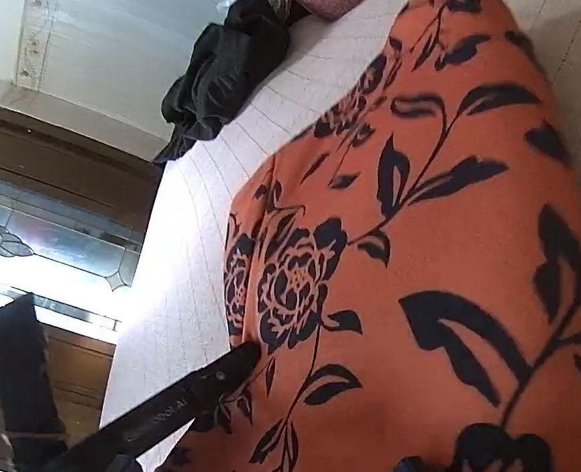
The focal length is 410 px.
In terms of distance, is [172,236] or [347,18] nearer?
[347,18]

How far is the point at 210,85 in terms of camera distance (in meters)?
0.568

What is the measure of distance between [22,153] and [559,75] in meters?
1.256

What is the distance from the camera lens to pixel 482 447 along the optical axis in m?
0.096

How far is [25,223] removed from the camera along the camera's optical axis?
3.231ft

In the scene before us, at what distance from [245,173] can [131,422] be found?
0.371m

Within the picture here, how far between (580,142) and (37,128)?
1.299 m

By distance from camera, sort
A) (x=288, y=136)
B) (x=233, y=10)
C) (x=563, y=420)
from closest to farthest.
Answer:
(x=563, y=420) → (x=288, y=136) → (x=233, y=10)

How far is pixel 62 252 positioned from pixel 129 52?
588mm

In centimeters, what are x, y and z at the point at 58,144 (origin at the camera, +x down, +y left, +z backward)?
(-31.4, 67.1, -109.4)

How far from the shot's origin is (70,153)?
1.109m

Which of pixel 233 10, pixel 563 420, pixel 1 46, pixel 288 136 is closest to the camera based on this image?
pixel 563 420

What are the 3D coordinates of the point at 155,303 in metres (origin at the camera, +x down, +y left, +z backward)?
(0.091, 0.192, -0.567)

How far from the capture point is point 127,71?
1.082m

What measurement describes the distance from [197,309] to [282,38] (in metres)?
0.378

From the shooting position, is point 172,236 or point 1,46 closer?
point 172,236

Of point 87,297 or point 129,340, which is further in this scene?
point 87,297

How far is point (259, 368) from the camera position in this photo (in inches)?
7.90

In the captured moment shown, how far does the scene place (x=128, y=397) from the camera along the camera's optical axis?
1.699 ft

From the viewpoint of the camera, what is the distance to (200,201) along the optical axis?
1.933ft

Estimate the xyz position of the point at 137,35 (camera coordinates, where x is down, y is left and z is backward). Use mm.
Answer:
(-559, 380, -966)

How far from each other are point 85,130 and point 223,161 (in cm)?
81.4

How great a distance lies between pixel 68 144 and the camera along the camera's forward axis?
1111 mm
